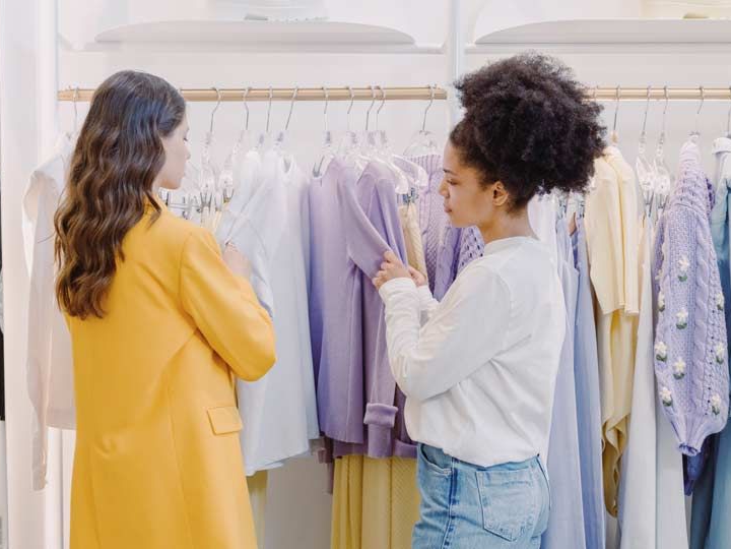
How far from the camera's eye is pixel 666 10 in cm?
262

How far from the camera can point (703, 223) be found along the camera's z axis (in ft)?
7.25

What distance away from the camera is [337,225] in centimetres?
231

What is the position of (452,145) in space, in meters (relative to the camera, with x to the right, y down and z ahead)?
(0.17, -0.25, 1.74)

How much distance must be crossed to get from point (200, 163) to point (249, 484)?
0.93 meters

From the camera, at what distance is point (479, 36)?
2.99 metres

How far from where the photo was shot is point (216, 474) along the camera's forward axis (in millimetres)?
1823

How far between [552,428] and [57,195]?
134cm

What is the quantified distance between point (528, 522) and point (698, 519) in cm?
96

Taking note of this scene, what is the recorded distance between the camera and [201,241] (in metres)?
1.80

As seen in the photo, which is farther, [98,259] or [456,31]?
[456,31]

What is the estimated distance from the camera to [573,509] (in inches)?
85.7

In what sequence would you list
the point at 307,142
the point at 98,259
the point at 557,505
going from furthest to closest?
the point at 307,142, the point at 557,505, the point at 98,259

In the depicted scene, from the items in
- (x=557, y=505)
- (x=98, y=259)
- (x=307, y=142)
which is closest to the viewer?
(x=98, y=259)

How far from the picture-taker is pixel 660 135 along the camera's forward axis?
8.67 ft

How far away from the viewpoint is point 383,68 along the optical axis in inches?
115

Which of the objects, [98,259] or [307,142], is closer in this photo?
[98,259]

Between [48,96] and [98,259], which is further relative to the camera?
[48,96]

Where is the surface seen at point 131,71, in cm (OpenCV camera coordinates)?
(-48, -41, 185)

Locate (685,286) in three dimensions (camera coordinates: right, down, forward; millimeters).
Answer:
(781, 28, 2208)

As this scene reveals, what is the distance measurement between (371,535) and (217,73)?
1535 mm

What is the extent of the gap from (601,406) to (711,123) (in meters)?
1.11

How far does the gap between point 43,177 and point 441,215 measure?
0.98 m
